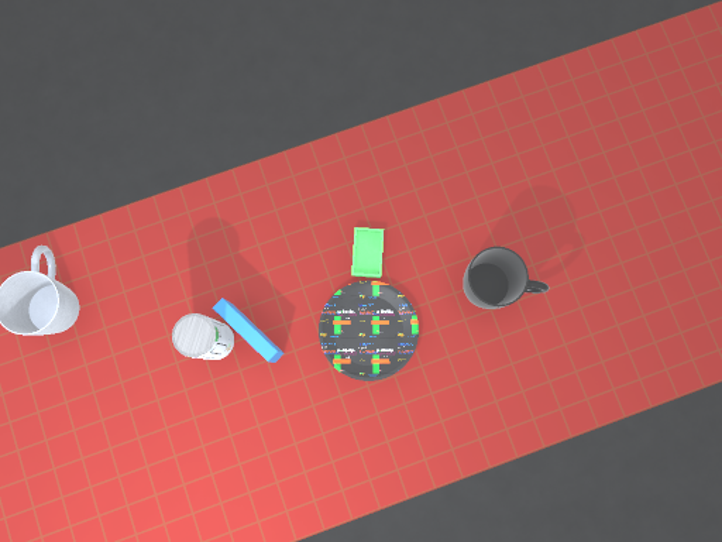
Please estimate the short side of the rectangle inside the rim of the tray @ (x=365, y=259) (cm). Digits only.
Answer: 3.5
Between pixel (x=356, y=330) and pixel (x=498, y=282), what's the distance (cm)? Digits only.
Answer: 21.2
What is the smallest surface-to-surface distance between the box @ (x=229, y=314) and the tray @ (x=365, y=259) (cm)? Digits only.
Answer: 14.3
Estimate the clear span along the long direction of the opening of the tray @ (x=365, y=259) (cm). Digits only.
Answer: 6.2
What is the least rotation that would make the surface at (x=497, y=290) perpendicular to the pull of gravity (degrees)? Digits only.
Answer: 1
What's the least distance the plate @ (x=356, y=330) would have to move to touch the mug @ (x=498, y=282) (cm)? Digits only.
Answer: 7.4
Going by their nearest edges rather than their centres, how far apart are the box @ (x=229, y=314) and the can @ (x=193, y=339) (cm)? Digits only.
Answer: 0.8
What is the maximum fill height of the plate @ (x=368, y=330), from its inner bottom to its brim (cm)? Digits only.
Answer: 0.8
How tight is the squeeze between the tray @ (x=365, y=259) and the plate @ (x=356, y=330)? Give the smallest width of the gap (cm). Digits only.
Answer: 0.6
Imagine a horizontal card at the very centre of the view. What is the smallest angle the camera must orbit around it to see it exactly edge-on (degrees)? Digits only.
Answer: 81
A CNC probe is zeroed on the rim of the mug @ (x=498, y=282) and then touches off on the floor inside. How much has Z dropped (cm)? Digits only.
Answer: 8.2
